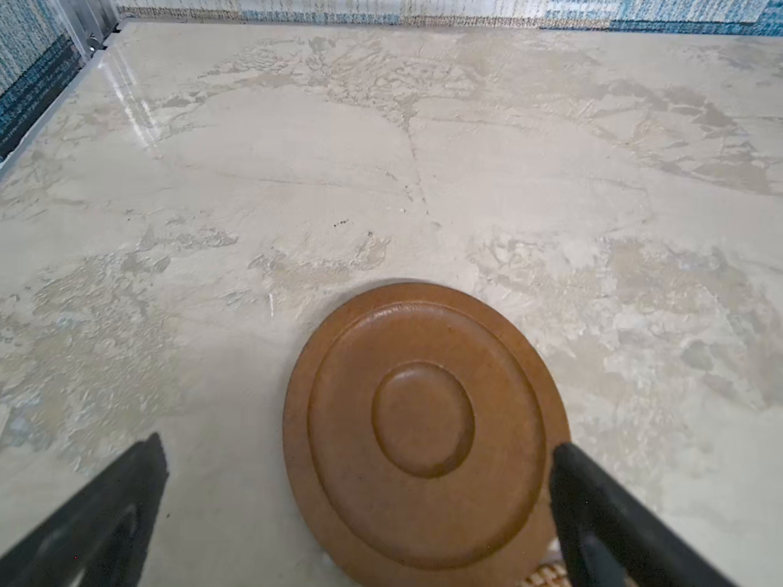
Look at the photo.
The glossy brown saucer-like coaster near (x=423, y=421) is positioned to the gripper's right.
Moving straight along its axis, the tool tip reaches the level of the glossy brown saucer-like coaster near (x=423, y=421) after 0.05 metres.
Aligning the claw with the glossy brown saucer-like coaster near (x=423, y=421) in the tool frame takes 0.03 metres right and 0.05 metres down.
